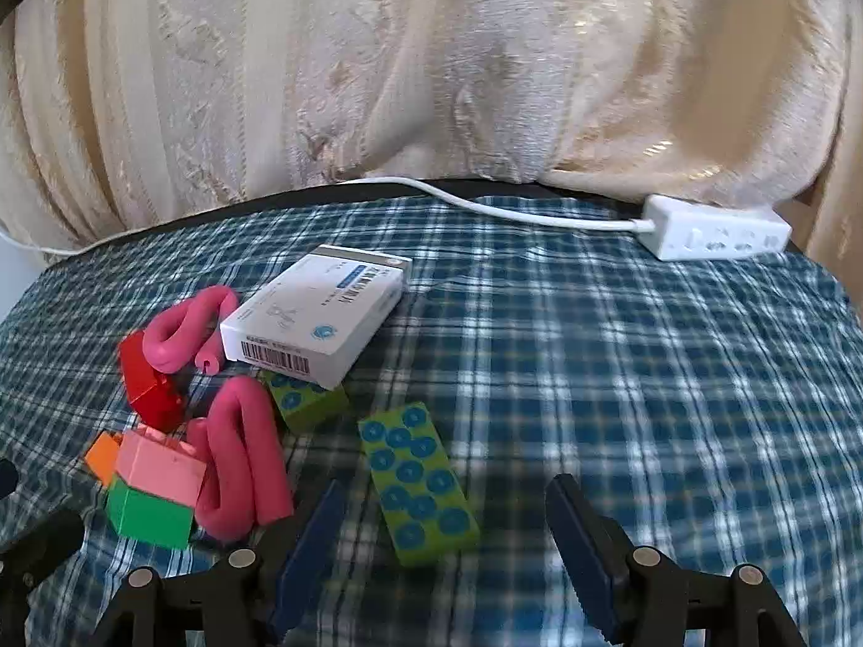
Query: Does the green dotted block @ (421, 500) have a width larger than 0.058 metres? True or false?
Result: False
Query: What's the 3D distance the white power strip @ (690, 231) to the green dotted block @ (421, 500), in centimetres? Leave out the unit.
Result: 26.8
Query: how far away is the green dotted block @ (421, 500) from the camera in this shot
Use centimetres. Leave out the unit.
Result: 12.6
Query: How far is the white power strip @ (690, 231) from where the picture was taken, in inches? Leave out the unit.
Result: 9.1
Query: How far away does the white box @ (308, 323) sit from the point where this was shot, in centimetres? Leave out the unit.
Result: 15.8
